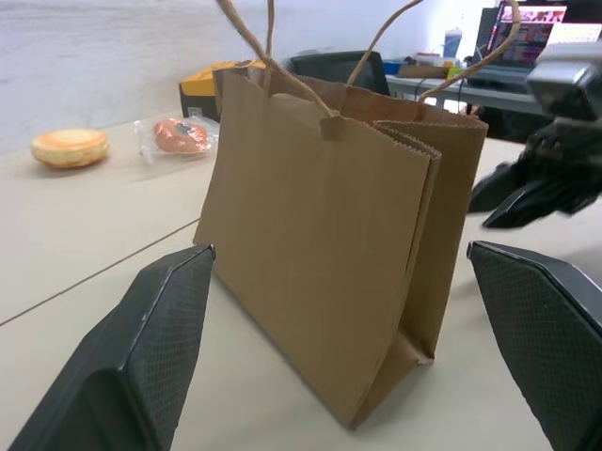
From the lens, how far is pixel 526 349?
0.077 meters

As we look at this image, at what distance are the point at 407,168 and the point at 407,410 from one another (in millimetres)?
143

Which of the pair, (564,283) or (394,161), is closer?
(564,283)

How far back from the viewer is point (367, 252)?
0.187 metres

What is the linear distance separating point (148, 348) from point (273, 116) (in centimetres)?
19.2

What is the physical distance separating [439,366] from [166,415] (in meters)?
0.216

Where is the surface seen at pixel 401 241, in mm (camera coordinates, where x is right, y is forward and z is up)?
(47, 170, -7)

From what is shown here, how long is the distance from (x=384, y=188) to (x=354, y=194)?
0.062 feet

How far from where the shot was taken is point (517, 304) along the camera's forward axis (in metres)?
0.080

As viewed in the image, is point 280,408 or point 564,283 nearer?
point 564,283

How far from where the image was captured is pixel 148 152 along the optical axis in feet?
1.903

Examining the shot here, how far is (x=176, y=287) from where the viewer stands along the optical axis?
0.248 feet

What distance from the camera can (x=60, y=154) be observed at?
511mm

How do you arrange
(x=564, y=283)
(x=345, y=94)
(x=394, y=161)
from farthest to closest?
(x=345, y=94) → (x=394, y=161) → (x=564, y=283)

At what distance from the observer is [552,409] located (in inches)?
2.71

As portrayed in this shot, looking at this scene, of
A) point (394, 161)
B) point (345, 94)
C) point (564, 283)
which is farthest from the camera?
point (345, 94)

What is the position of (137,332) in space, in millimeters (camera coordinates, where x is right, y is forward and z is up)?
(-27, 61, -17)

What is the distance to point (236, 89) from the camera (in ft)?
0.867

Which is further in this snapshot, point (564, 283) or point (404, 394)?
point (404, 394)

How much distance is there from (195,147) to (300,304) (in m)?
0.401

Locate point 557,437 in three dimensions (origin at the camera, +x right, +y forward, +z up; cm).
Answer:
(4.7, 6.7, -3.8)

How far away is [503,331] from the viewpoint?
0.280ft

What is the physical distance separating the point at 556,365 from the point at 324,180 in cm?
14.8
